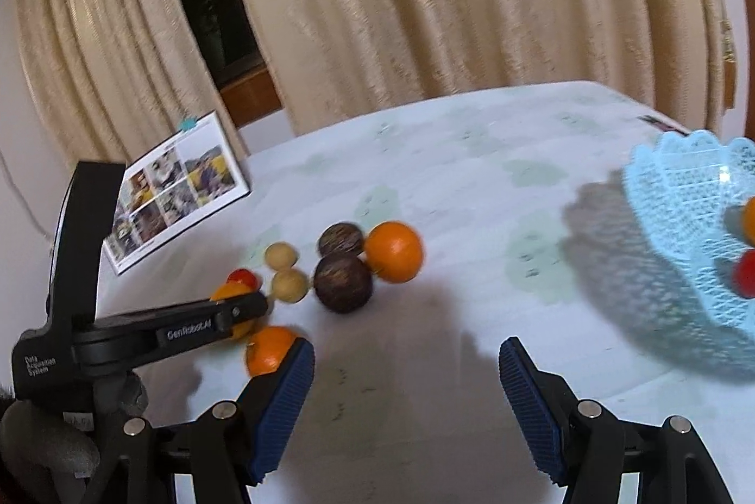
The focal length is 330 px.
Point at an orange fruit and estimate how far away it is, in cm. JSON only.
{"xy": [394, 247], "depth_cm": 20.3}
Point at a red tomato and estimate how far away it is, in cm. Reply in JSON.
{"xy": [245, 273], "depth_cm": 25.1}
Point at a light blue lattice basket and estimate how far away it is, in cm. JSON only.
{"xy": [677, 178], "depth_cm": 17.4}
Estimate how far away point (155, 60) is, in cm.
50.1
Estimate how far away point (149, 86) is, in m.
0.523
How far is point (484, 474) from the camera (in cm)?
11.7
